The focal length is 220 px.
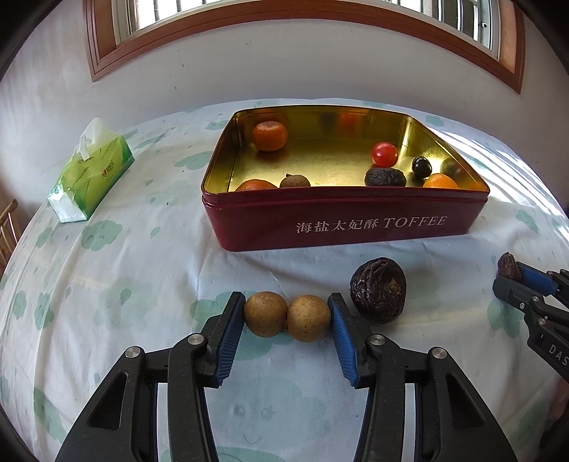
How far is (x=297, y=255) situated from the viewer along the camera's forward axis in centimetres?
15.2

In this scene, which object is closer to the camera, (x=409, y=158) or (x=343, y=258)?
(x=343, y=258)

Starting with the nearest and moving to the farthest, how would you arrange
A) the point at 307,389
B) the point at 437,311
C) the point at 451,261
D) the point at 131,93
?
the point at 307,389
the point at 437,311
the point at 451,261
the point at 131,93

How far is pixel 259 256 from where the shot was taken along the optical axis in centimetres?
15.3

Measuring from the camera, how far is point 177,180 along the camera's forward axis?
22.4 cm

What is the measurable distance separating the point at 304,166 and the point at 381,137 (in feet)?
0.446

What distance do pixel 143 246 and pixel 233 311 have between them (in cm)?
12.2

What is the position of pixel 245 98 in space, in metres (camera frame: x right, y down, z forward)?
(-0.113, -0.398, 0.516)

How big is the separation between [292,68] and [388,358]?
62.7 cm

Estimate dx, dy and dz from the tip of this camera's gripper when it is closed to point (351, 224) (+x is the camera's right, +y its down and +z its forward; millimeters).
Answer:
(43, -45, 11)

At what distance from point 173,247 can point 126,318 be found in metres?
0.070

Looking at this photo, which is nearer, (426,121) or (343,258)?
(343,258)

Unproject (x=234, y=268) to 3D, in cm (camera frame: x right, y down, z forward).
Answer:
(-3.6, 1.9, 14.7)

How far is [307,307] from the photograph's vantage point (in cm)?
10.3

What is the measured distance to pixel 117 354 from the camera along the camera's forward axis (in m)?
0.102

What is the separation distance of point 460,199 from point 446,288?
0.068 meters

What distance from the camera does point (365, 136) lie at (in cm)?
26.3

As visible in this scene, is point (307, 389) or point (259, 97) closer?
point (307, 389)

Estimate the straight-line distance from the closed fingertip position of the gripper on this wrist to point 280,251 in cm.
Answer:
3.6

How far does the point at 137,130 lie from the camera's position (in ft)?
1.277

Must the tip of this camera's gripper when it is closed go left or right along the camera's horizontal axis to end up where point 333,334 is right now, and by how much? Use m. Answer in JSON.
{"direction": "right", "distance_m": 0.024}

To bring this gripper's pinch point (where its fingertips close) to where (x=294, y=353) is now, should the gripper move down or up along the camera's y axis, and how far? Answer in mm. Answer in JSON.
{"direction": "down", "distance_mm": 28}

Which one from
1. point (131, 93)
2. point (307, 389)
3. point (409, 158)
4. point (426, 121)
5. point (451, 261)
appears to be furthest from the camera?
point (131, 93)

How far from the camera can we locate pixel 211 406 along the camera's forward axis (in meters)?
0.089

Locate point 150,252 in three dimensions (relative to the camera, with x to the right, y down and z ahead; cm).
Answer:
(-11.4, 1.0, 15.8)

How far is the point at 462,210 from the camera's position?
0.134m

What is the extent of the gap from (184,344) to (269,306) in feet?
0.155
